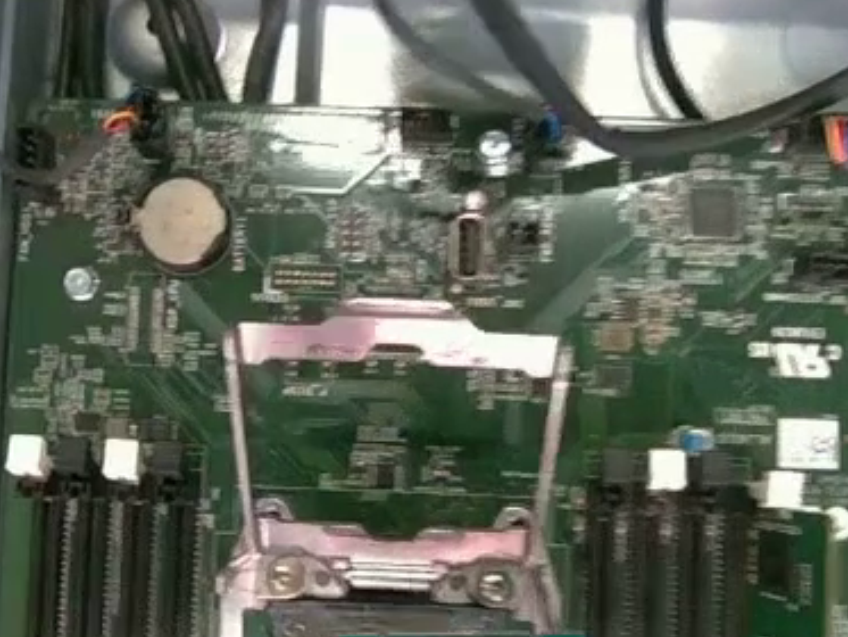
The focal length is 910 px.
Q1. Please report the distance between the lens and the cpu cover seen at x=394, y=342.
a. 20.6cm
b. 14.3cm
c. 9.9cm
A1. a. 20.6cm

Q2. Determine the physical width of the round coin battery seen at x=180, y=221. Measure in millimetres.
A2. 23mm

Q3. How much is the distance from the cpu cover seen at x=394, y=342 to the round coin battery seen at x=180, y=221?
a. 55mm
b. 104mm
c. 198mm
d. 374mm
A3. a. 55mm

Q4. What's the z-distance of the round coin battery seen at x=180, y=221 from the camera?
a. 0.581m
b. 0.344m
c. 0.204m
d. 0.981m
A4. c. 0.204m

